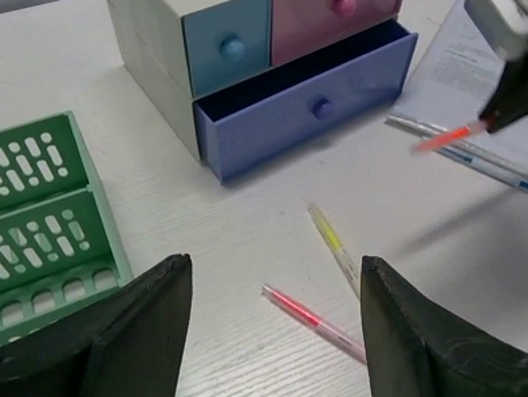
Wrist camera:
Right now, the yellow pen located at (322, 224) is 0.309 m from the gripper tips.
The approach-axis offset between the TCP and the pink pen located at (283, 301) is 0.123 m.
